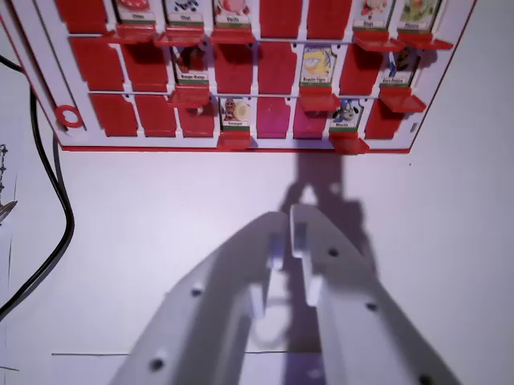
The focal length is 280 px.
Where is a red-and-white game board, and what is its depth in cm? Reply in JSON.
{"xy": [242, 72], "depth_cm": 21.1}
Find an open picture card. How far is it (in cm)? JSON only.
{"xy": [234, 114], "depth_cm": 23.5}
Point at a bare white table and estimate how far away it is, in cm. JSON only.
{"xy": [161, 208], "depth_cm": 25.0}
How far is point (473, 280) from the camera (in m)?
0.257
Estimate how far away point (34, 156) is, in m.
0.247
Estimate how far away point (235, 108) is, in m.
0.232
